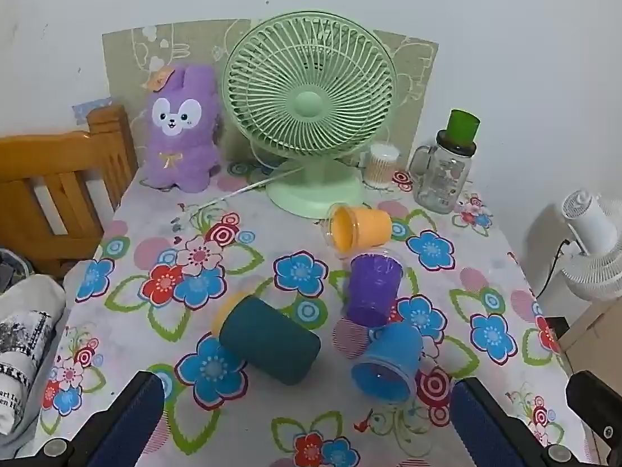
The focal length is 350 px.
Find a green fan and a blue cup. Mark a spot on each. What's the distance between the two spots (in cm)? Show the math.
Green fan: at (308, 82), depth: about 35.5 cm
Blue cup: at (380, 359), depth: about 32.4 cm
Gap in the image plane: about 31.1 cm
Depth gap = 35.5 - 32.4 = 3.1 cm
Total distance = sqrt(gap in the image plane^2 + depth gap^2) = sqrt(31.1^2 + 3.1^2) = 31.3 cm
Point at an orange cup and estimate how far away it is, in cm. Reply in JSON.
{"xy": [352, 229], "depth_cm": 47.9}
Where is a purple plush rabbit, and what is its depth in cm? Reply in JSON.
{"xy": [181, 153], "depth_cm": 53.0}
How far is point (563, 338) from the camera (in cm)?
125.3
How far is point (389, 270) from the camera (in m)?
0.412
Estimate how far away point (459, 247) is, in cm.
54.7
